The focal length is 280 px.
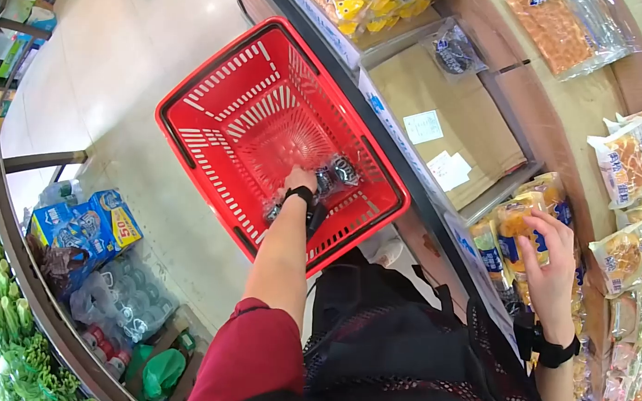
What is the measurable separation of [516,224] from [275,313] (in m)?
0.356

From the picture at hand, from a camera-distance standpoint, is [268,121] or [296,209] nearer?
[296,209]

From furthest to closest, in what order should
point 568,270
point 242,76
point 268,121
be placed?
point 268,121 → point 242,76 → point 568,270

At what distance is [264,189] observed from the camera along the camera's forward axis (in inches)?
29.84

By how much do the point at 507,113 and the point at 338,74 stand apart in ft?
1.046

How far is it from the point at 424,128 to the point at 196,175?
431 millimetres

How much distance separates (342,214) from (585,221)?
527 mm

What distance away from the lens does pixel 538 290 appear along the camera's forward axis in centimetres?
23.8

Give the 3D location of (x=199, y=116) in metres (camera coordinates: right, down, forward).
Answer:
(-0.302, -0.213, 0.635)

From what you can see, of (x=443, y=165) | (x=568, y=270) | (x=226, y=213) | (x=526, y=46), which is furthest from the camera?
(x=226, y=213)

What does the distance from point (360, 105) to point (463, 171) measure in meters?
0.219

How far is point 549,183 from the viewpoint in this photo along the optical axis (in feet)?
1.152

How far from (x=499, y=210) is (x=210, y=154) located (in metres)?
0.590

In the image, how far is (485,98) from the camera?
0.430m

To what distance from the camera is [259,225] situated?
62.2 cm

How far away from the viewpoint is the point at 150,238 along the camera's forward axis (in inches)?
52.32

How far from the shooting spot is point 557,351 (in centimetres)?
20.6

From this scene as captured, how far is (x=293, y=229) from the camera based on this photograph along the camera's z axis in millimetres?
415

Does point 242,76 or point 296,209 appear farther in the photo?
point 242,76

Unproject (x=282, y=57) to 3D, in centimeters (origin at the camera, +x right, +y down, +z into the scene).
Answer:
(-9.8, -33.1, 59.4)

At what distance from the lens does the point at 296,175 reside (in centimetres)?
58.7

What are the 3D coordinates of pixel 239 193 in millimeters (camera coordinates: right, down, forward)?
(-186, -20, 631)
